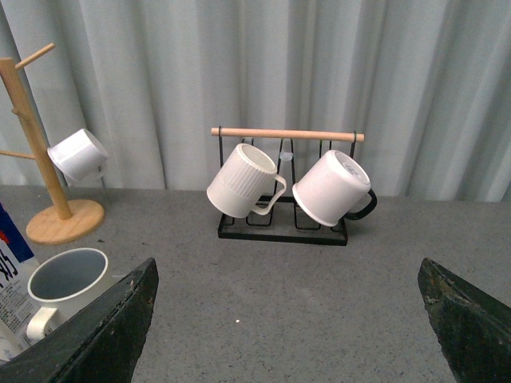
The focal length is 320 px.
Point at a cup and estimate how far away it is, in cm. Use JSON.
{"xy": [247, 173], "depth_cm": 47.8}
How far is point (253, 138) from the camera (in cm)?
56.7
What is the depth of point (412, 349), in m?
0.38
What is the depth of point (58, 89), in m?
0.59
